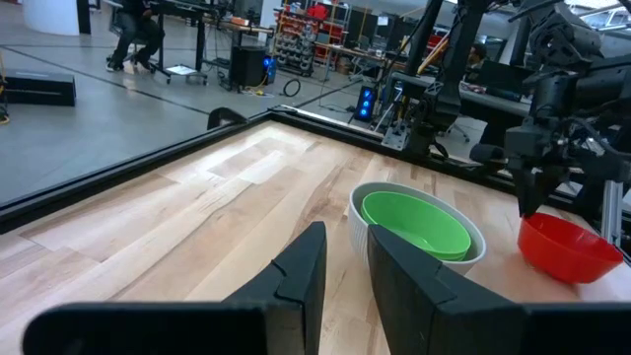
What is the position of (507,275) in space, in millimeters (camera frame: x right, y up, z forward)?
(265, -132, 445)

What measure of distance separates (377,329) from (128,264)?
25.0 cm

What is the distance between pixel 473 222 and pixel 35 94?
3.29m

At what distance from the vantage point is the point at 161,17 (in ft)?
11.59

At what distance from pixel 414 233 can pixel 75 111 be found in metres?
3.04

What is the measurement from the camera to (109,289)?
0.919 ft

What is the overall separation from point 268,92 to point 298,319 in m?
4.20

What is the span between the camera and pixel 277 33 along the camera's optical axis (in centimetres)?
428.9

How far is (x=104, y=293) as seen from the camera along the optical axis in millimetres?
276

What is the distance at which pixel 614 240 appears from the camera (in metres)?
0.61

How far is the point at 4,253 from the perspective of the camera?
291 mm

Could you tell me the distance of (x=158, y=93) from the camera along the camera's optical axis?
3.29 m

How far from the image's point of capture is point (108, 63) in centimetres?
365.8

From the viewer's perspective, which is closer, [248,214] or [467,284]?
[467,284]

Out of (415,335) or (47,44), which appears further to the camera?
(47,44)

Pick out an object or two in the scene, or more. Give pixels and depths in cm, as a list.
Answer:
- pale grey-white bowl [359, 235]: 35.0 cm

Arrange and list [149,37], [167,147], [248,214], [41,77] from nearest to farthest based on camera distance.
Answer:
[248,214], [167,147], [41,77], [149,37]

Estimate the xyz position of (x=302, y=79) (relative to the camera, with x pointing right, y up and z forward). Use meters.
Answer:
(-0.227, 1.438, 4.493)
